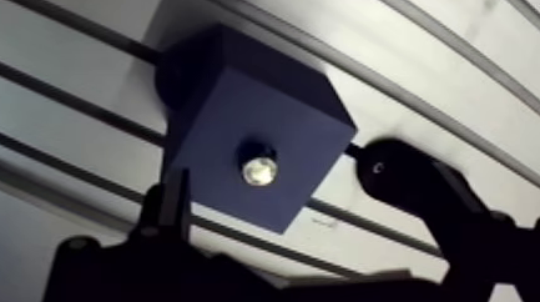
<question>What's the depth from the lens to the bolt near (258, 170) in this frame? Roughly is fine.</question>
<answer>232 mm</answer>
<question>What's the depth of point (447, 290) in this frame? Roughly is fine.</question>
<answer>94 mm</answer>
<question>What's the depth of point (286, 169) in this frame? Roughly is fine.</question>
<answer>241 mm</answer>
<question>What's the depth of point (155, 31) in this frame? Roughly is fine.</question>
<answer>265 mm</answer>
